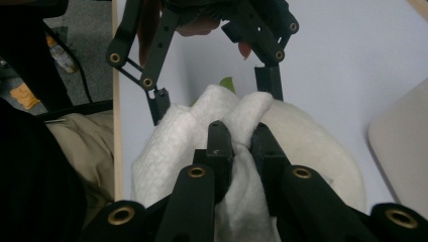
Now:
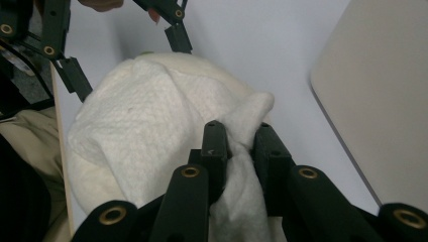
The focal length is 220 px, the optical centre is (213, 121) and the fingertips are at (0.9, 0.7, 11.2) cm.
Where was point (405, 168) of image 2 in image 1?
out of view
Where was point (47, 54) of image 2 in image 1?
[145, 86]
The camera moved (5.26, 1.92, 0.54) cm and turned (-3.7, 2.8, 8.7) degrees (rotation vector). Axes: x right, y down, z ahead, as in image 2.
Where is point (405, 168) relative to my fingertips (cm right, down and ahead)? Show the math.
Match in image 1: out of view, so can't triangulate
Depth by eye ≈ 16.8 cm
Right of the camera ≈ 14.8 cm
Down from the camera ≈ 3.7 cm
From the fingertips = (right, down, depth) - fingertips = (14.8, 3.7, 16.8) - (0.9, 0.7, 11.2) = (13.9, 3.0, 5.6) cm
Would the fingertips close on that exact spot? no
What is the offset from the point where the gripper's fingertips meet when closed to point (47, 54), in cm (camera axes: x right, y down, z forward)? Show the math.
Match in image 1: (145, 86)
Lens distortion: small
Corrected for the turn = (145, 86) rotated by (3.7, -2.8, -8.7) degrees = (126, 82)
Shift in x = 126 - 47 = 79 px
Pixels from centre = 126 - 213 = -87 px
Depth = (focal length · move right - pixels from centre · move ahead) / shift = (220 · 5.26 - (-87) · 0.54) / 79 = (1157.2 - (-46.98)) / 79 = 1204.18 / 79 = 15.2 cm
Right of the camera ≈ -11.6 cm
Down from the camera ≈ -4.7 cm
From the fingertips = (right, down, depth) - fingertips = (-11.6, -4.7, 15.2) - (0.9, 0.7, 11.2) = (-12.5, -5.4, 4.0) cm
Would the fingertips close on that exact spot? no
